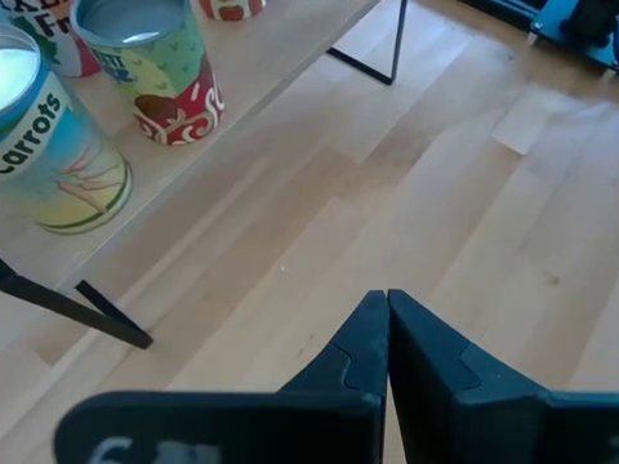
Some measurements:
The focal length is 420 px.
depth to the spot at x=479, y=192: 43.9 centimeters
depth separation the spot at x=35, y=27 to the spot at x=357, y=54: 23.8 centimeters
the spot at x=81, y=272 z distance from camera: 26.8 centimeters
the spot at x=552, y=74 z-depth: 50.9 centimeters
